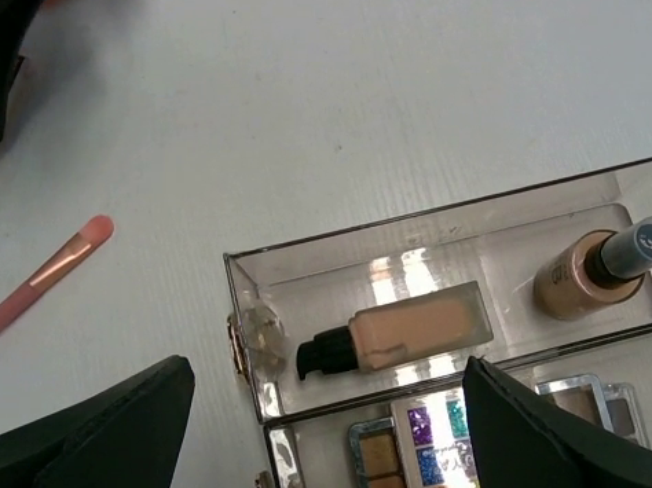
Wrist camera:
> If a level laser beam moves upward across the image from its bottom, which of the small brown bottle near column 601, row 270 or the black cap near column 329, row 352 does it cross first?
A. the small brown bottle
B. the black cap
B
> If the image were rotated 180 degrees in its own plane, which side of the multicoloured palette near column 429, row 421 would the black cap near column 329, row 352 be on, left or right?
A. left
B. right
B
> Would the centre of the photo get closer to the small brown bottle near column 601, row 270 if the small brown bottle near column 601, row 270 were nudged slightly leftward?
A. yes
B. no
A
> Suppose a gust pushed the black cap near column 329, row 352 rightward in the camera's view. Would that bring it nearer to the small brown bottle near column 601, row 270 side to side?
A. no
B. yes
B
